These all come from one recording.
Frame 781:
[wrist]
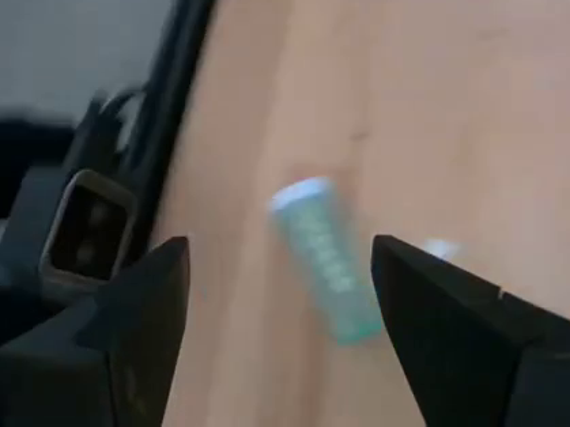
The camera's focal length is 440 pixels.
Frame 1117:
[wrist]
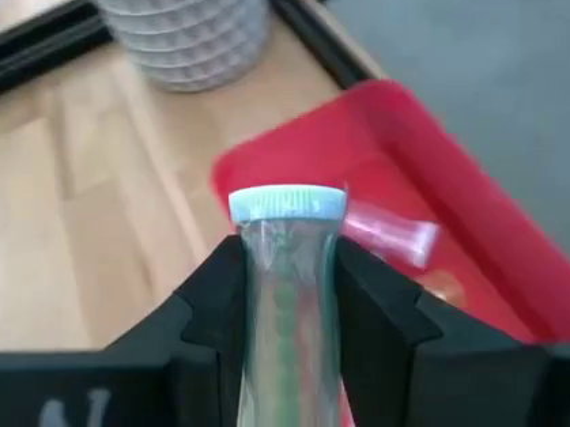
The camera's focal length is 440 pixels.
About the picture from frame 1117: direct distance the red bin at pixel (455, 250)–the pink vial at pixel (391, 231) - 4.0 cm
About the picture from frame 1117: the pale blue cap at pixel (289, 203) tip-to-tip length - 2.6 cm
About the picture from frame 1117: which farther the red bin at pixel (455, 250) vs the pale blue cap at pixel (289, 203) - The red bin
